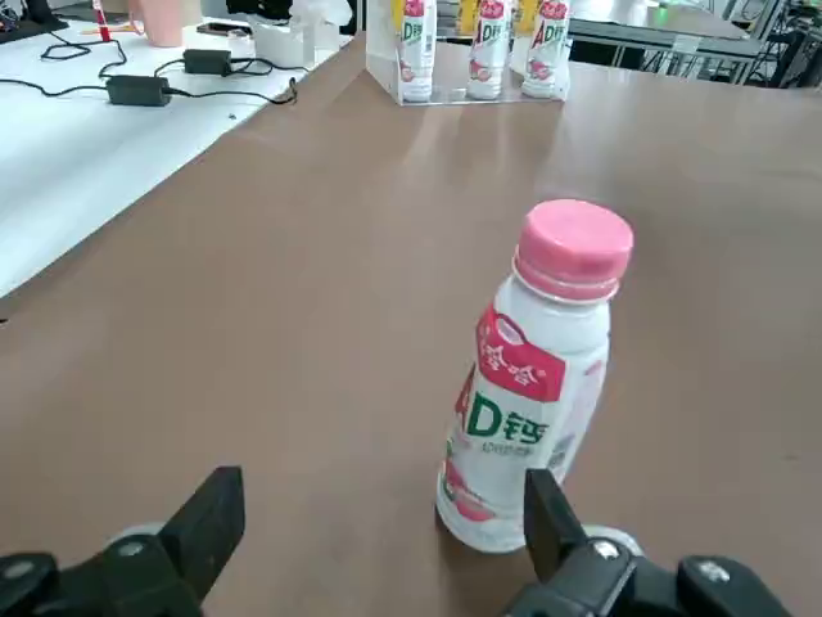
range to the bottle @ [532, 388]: 20.2 cm
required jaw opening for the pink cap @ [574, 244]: 3.8 cm
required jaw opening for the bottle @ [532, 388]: 5.5 cm
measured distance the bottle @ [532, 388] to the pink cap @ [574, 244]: 6.3 cm
